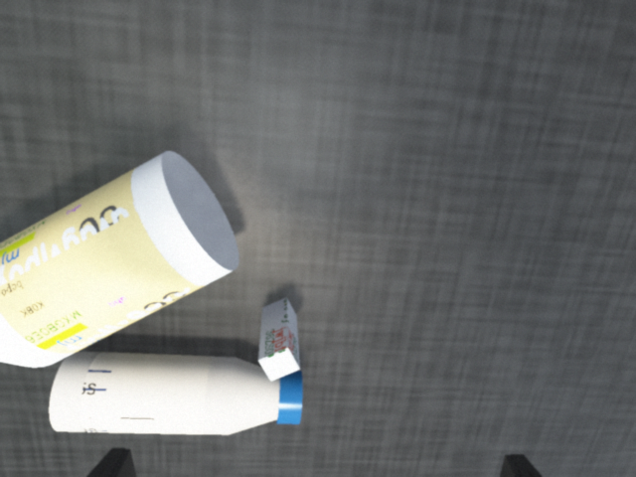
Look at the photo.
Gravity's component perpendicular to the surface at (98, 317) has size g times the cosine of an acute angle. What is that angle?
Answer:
28 deg.
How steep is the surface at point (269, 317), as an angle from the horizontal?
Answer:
90 deg.
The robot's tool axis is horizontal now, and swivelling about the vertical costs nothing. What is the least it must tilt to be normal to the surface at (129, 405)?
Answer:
69 deg.
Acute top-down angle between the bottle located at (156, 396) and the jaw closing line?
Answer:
5 deg.
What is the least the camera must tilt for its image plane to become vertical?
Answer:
69 deg.
